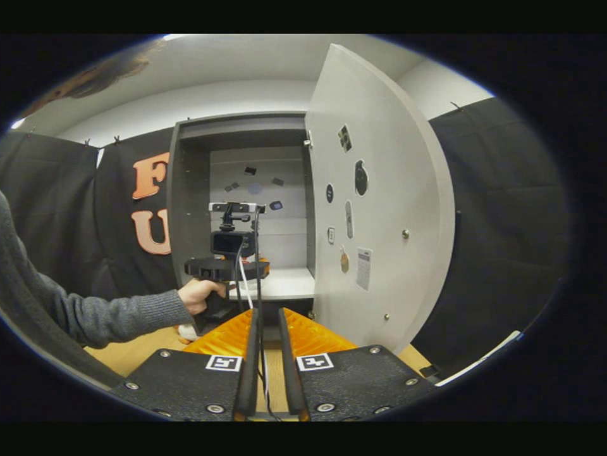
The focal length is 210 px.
Has pixel [251, 348] got more than 200 millimeters of space between it and the camera? (yes/no) no
Has pixel [332, 377] got more than 26 millimeters of space between it and the camera? (yes/no) yes
Has pixel [246, 353] got more than 160 millimeters of space between it and the camera? (yes/no) no
Has pixel [177, 363] got more than 23 millimeters of space between it and the camera? (yes/no) yes
Has pixel [316, 340] got more than 60 millimeters of space between it and the camera? (yes/no) yes
Has pixel [234, 381] got more than 40 millimeters of space between it and the camera? (yes/no) yes
From the camera, how far is pixel [206, 358]? about 63 millimeters
